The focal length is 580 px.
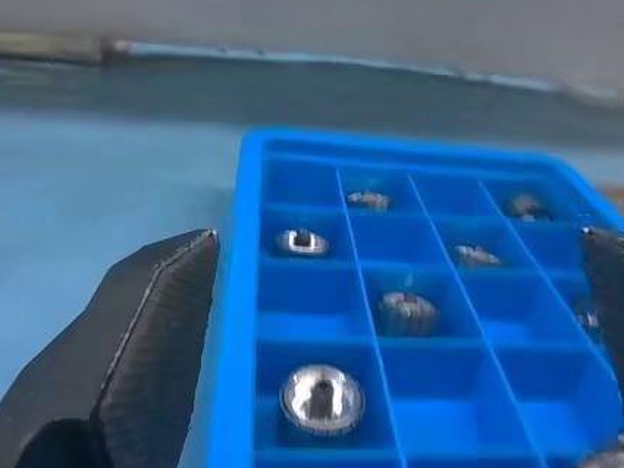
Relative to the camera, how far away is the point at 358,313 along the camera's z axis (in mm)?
279

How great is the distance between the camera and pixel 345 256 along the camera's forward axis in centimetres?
32.0

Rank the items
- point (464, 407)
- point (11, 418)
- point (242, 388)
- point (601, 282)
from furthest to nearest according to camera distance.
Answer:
point (464, 407) > point (242, 388) > point (601, 282) > point (11, 418)

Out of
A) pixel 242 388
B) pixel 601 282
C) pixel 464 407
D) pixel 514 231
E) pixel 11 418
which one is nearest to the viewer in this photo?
pixel 11 418

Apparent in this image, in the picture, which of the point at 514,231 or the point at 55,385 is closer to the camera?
the point at 55,385

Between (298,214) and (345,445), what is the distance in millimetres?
152

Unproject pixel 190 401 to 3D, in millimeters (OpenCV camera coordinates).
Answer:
(-18, 25, 89)

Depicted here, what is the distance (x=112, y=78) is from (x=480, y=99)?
0.428 meters

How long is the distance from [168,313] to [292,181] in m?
0.304

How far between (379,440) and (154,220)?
0.747ft

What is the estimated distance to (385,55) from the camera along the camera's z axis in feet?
2.306

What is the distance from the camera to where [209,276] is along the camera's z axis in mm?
100

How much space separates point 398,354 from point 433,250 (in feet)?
0.302

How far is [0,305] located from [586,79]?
72.0 centimetres

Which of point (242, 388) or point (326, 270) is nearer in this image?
point (242, 388)

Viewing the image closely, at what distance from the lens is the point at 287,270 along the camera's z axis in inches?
11.71

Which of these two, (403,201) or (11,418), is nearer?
(11,418)

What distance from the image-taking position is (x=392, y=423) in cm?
21.4

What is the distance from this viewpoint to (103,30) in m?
0.637

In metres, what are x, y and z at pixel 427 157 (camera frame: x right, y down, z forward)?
(0.080, -0.053, 0.394)

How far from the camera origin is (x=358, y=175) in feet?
1.275

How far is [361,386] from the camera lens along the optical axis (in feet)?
0.796

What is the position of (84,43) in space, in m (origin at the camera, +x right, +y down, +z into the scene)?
(-0.256, -0.215, 0.639)
